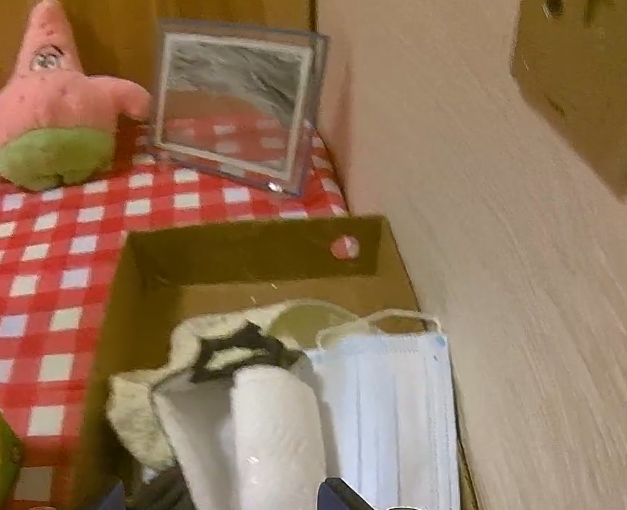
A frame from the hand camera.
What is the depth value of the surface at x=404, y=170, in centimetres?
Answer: ~37.4 cm
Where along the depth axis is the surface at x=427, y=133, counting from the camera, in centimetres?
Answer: ~31.9 cm
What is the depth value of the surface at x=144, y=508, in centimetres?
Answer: ~23.7 cm
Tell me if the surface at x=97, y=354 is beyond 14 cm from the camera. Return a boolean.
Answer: true
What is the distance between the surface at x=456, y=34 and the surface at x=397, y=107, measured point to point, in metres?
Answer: ~0.122 m
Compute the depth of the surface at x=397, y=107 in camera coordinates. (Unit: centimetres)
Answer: ~37.5 cm
